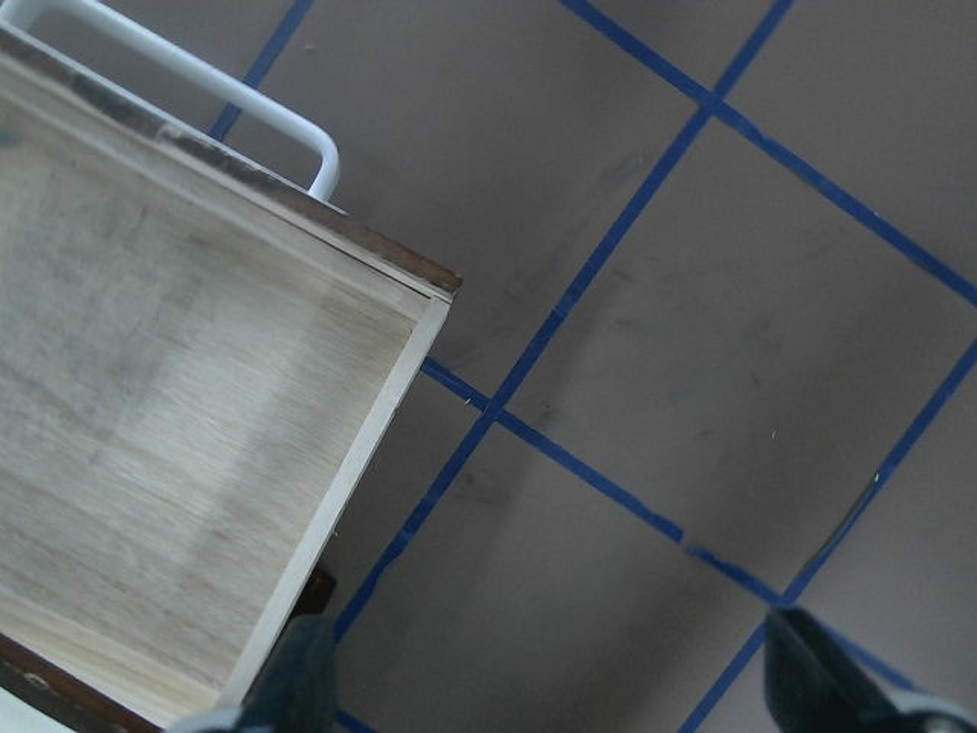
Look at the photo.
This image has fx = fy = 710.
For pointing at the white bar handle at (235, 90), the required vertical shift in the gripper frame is up.
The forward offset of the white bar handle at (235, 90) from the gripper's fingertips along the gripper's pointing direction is 18 cm.
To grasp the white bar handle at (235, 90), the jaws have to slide left.
